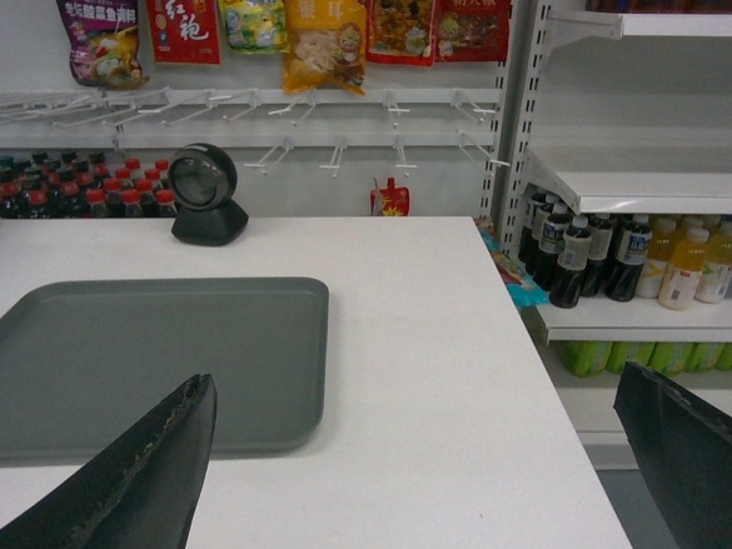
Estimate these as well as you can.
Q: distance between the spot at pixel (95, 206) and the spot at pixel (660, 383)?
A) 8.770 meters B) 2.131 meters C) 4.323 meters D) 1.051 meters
D
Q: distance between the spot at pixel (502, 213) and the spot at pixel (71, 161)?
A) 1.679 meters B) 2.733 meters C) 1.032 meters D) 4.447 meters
C
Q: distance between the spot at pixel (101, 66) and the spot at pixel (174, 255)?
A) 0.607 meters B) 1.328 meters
A
